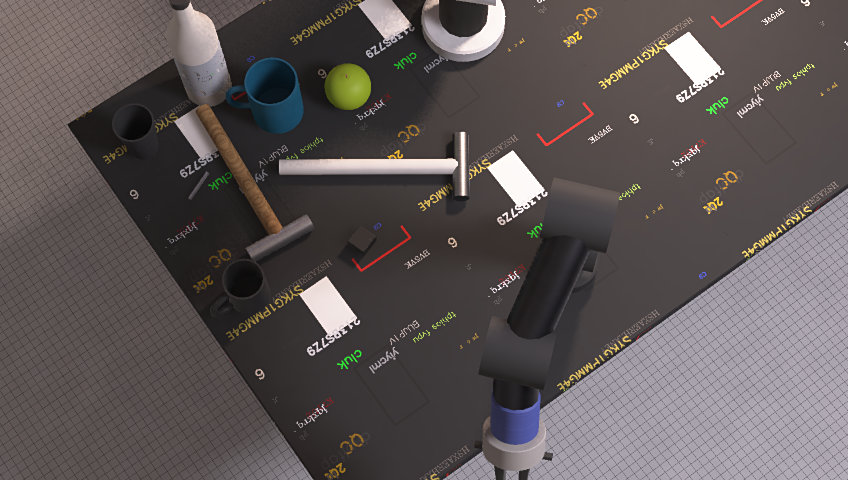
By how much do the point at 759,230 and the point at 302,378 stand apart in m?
0.759

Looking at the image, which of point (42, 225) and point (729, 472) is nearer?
point (729, 472)

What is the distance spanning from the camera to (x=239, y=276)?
2.285 metres

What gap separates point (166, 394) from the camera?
2922 millimetres

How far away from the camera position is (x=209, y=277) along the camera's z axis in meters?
2.300

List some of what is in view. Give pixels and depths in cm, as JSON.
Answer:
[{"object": "mug", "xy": [271, 90], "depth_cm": 240.5}, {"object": "bottle", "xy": [197, 54], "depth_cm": 222.7}]

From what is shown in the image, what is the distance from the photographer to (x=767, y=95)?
7.864ft

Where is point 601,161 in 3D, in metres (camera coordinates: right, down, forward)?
(0.287, -0.127, 2.360)

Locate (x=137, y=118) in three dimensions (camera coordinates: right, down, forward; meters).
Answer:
(-0.459, -0.195, 2.336)

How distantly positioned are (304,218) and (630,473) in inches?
37.39

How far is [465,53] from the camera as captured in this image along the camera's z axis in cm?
239.3

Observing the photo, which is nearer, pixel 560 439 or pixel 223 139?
pixel 223 139

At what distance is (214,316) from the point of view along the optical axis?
224.0 centimetres

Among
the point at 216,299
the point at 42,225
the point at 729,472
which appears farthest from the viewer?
the point at 42,225

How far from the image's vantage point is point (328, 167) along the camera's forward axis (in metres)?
2.335

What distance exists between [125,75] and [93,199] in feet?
0.959

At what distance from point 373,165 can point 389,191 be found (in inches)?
1.96

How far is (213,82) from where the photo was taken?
2329mm
